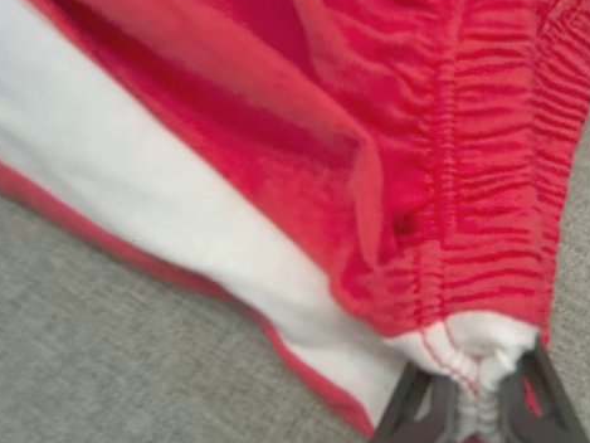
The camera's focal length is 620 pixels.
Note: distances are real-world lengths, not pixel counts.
range pixel column 545, row 82 to pixel column 321, row 424 ... 7.8 centimeters
pixel column 585, row 306 distance from pixel column 89, row 403 ... 9.1 centimeters
pixel column 321, row 424 camera distance ... 10.8 centimeters
pixel column 585, row 306 observed depth ... 10.7 centimeters
viewer distance to pixel column 108, row 62 ... 12.7 centimeters
